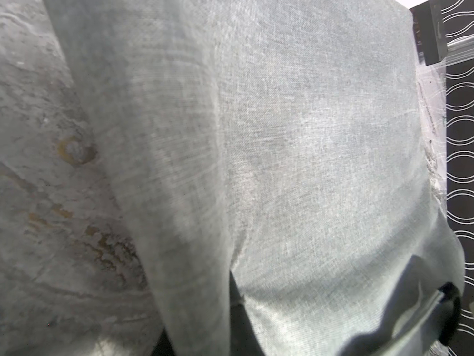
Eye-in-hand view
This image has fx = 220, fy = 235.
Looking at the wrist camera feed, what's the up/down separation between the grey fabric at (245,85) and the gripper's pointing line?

Move 75 mm up.

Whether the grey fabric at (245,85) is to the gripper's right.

yes

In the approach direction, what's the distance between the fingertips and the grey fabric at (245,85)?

Around 35 mm forward.

